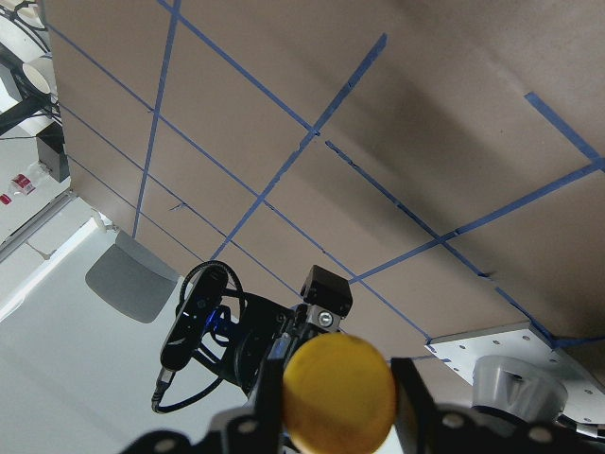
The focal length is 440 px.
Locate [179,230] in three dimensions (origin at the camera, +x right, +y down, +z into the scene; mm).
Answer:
(-325, 8, 1141)

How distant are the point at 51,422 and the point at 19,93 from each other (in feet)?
5.570

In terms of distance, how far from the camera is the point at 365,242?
2.440 ft

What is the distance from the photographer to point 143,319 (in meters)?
2.143

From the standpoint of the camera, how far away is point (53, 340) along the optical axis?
7.355 ft

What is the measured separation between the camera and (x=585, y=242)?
20.06 inches

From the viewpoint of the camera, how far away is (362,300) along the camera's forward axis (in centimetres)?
89.8

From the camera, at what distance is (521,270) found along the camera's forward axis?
599 mm

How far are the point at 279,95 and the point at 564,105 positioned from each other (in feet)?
1.114

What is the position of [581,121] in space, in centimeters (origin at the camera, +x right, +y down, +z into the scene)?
(26.0, -9.9, 41.0)

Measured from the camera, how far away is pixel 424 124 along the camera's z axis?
50.5 cm

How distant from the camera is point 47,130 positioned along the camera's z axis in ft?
4.050

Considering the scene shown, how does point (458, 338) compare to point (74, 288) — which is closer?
point (458, 338)

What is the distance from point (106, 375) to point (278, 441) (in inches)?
96.02

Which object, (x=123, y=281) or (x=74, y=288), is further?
(x=74, y=288)

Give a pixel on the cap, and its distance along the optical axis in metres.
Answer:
[338,392], 0.140 metres

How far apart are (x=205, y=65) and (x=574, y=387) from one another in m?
0.770

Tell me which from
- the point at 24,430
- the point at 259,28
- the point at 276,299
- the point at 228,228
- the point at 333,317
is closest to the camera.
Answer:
the point at 333,317
